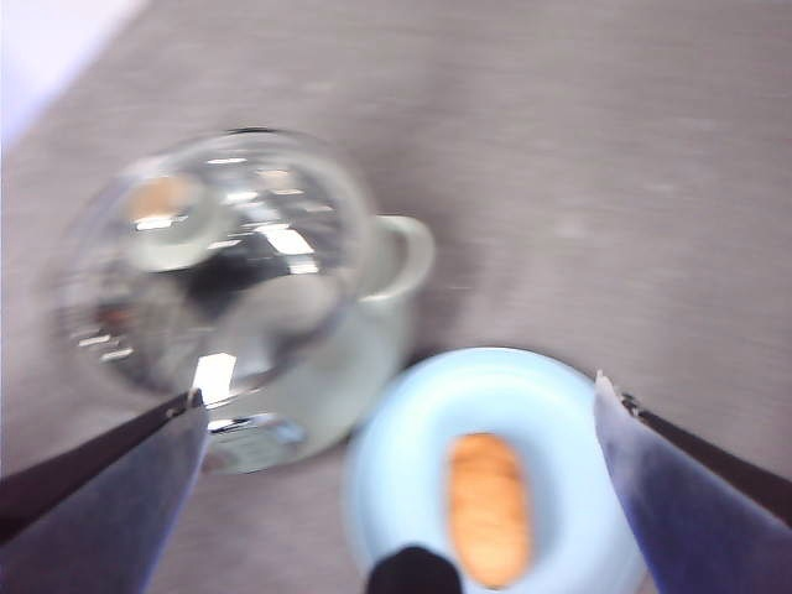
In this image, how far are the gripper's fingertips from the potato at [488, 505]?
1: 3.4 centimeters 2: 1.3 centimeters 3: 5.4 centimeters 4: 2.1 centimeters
3
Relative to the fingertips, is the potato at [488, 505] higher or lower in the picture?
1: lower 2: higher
1
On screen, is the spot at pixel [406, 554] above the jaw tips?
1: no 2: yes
1
